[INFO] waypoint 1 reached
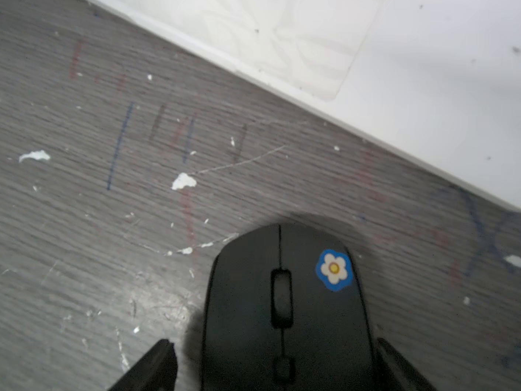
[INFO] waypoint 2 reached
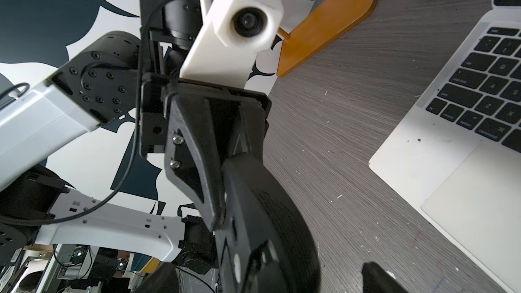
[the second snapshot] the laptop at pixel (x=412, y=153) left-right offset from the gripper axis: Right 6.6 inches.
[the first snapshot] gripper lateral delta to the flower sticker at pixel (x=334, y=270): Right 0.8 inches.
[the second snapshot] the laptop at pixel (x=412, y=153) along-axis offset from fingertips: 6.9 inches.
